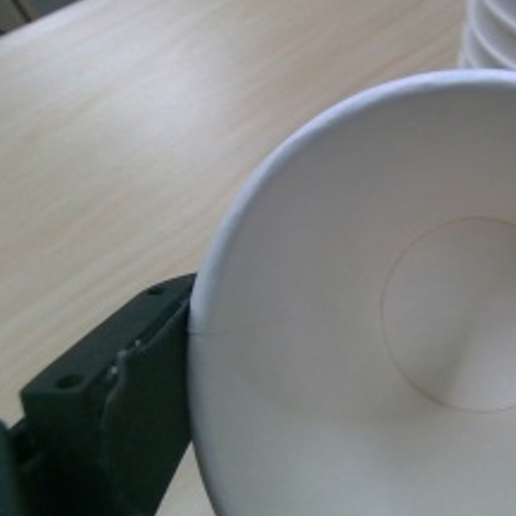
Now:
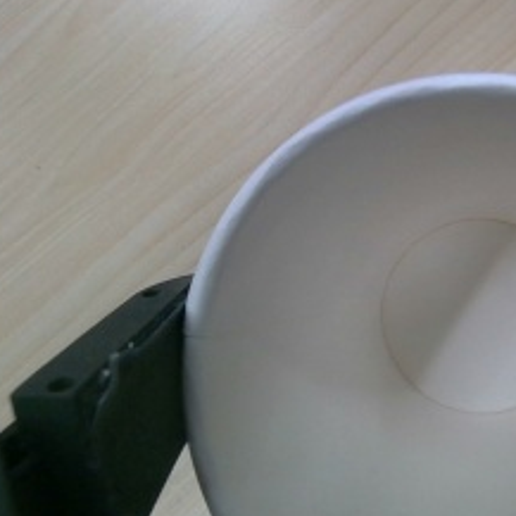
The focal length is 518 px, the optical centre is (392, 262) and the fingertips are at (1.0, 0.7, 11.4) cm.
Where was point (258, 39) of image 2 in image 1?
[185, 145]
